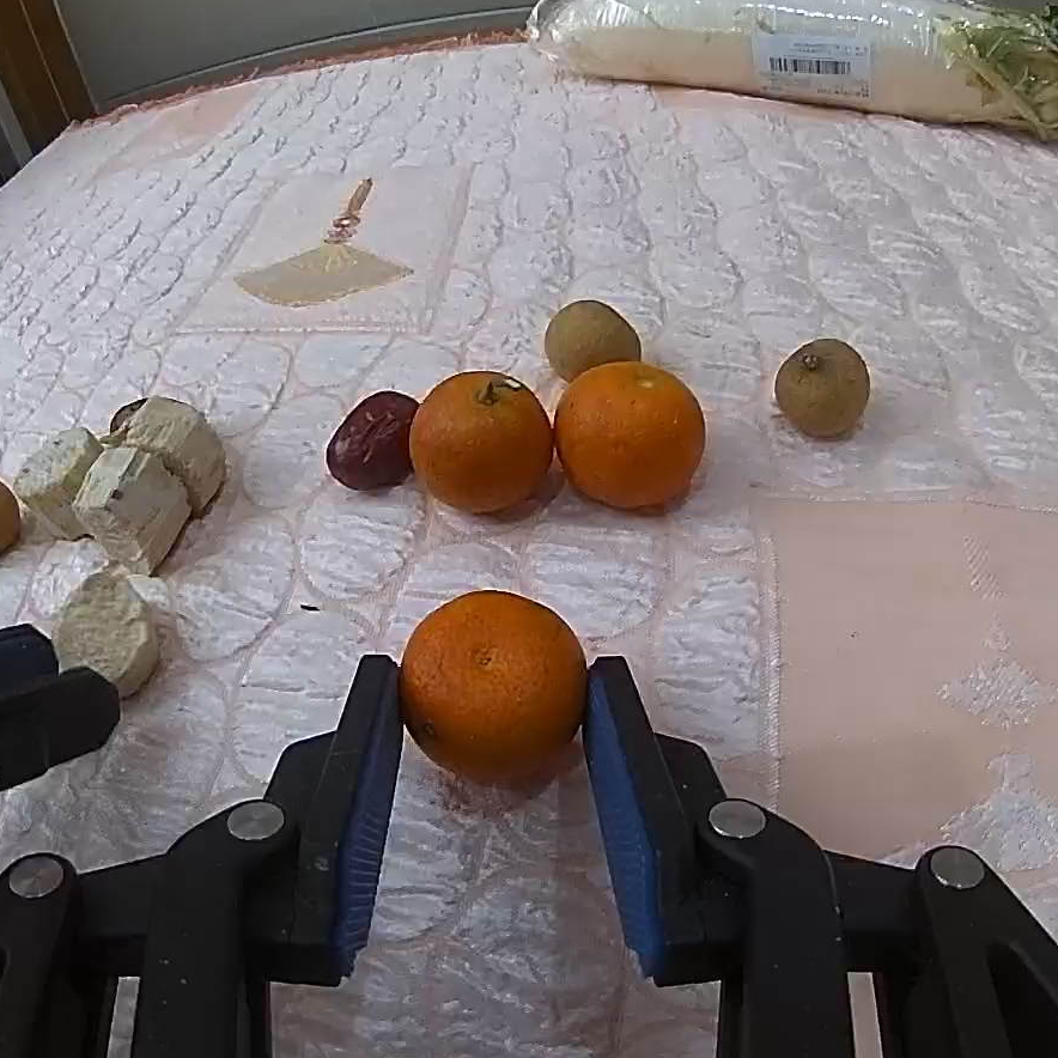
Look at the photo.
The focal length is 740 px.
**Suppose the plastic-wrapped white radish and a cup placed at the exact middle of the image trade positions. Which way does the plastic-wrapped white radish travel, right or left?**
Left

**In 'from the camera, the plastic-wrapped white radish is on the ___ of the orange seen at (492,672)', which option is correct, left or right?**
Right

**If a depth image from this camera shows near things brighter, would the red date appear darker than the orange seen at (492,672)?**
Yes

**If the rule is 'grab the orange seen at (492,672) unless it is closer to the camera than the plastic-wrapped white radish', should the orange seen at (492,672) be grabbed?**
No

